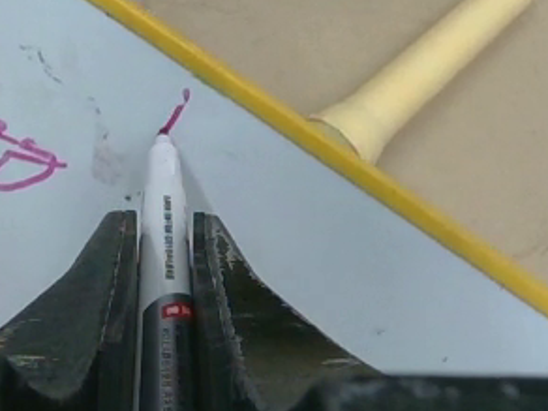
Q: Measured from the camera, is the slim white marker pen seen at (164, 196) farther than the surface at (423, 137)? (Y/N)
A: N
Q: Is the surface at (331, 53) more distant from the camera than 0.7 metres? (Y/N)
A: N
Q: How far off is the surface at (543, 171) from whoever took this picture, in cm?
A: 50 centimetres
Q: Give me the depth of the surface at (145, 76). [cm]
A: 19 centimetres
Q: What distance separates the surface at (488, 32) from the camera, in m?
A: 0.48 metres
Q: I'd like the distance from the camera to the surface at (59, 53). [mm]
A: 195 millimetres
